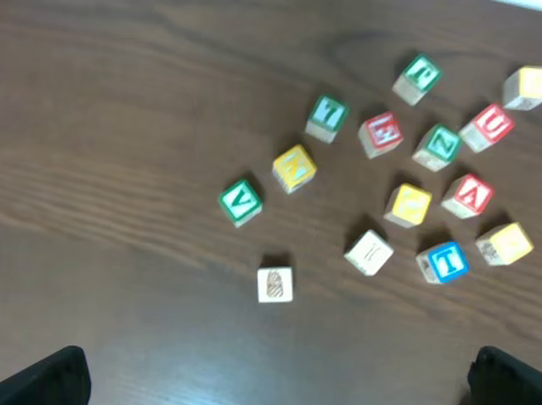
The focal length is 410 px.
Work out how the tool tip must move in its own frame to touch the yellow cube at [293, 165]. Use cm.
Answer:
Right: 1.6 cm, then down: 4.5 cm, then forward: 29.8 cm.
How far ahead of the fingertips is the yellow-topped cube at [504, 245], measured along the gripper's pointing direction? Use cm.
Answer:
26.3 cm.
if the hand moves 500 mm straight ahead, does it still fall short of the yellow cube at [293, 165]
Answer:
No.
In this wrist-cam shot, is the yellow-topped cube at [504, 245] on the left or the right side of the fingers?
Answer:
Right.
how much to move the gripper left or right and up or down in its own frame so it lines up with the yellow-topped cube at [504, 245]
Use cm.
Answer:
Right: 21.2 cm, then down: 11.0 cm.
